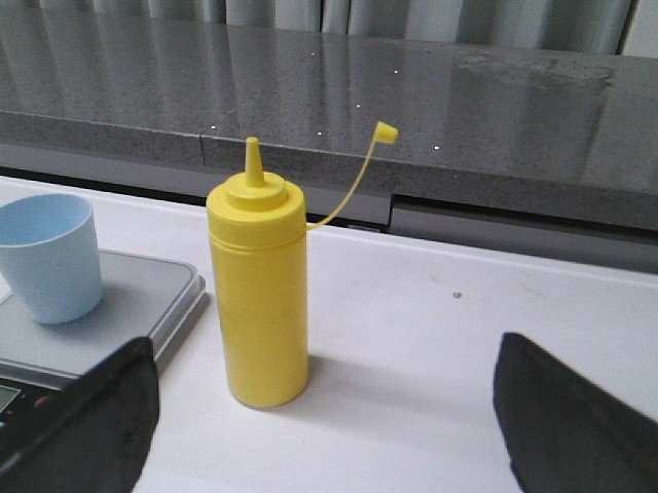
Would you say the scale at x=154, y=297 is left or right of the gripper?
left

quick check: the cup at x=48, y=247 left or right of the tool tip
left

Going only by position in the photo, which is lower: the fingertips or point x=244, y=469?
point x=244, y=469

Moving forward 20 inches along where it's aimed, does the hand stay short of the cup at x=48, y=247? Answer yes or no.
no

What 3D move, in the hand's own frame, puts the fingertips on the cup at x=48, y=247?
7.7 inches to the left; 2.4 inches down; 9.0 inches forward

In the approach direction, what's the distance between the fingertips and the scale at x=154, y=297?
11.2 inches

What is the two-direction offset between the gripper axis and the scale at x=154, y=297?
5.9 inches to the left; 5.1 inches down

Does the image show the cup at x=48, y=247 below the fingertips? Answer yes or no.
no

